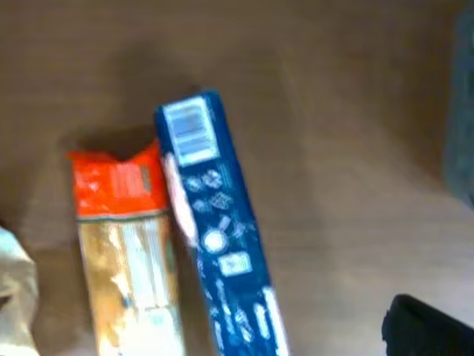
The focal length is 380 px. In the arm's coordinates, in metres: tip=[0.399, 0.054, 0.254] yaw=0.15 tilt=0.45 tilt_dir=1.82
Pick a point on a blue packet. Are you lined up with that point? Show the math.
Blue packet: at (213, 207)
Spot straight below the gripper: (211, 227)
Error right in the picture ≈ 0.000 m
Error up in the picture ≈ 0.015 m
Picture right, in the arm's axes = (cos(yaw), sin(yaw)) = (cos(0.15), sin(0.15)) = (0.989, 0.149)
Picture up, in the arm's axes = (-sin(yaw), cos(yaw)) = (-0.149, 0.989)
Move = error right · picture right + error up · picture up = 0.000 · (0.989, 0.149) + 0.015 · (-0.149, 0.989) = (-0.002, 0.015) m
Goal = tip + move = (0.399, 0.054) + (-0.002, 0.015) = (0.397, 0.069) m
Distance to move = √((-0.002)² + 0.015²) = 0.015 m
Lined up (within 0.02 m)? 0.015 < 0.02, so yes
